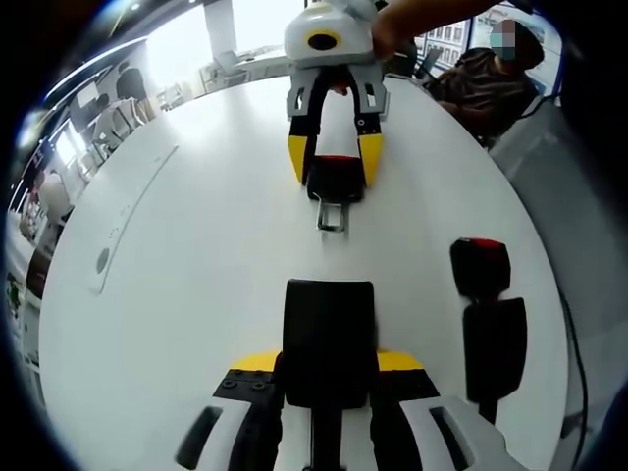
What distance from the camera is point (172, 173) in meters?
0.24

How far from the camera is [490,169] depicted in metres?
0.23

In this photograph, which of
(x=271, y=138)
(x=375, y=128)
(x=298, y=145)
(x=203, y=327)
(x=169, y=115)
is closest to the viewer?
(x=203, y=327)

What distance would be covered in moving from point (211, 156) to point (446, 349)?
35.9cm

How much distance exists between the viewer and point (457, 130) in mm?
289

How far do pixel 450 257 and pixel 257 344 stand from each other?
171mm

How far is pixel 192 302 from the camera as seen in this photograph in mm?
146

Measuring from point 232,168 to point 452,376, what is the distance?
1.030 ft

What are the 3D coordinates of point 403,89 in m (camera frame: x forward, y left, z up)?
(0.411, -0.219, 0.443)

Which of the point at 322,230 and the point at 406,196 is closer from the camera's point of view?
the point at 322,230

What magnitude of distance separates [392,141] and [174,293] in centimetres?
31.7

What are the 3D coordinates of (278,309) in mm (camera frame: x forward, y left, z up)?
(144, 33, -42)

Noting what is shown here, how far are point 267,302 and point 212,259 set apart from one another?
0.07 m

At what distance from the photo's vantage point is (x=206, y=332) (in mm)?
135

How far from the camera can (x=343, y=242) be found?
0.558 feet

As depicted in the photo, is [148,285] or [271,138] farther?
[271,138]

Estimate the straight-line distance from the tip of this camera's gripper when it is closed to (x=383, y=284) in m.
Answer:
0.06

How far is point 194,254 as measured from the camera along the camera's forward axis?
0.556 ft

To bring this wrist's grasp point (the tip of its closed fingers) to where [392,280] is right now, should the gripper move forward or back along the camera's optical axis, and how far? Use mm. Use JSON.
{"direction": "forward", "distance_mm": 37}

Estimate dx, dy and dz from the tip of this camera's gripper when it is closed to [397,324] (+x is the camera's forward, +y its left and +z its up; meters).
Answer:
(0.020, -0.049, 0.007)

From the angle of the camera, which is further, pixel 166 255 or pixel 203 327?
pixel 166 255

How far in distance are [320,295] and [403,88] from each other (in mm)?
609

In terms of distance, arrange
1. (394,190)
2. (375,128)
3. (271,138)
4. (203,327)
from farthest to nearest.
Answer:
(271,138) → (394,190) → (375,128) → (203,327)

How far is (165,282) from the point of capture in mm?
156

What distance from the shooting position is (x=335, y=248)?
168 millimetres

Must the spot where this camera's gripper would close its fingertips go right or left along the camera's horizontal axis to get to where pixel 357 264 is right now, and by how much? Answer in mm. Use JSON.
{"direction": "right", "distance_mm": 23}

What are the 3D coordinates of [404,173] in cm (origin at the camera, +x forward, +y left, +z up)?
(21.5, -9.3, 9.0)
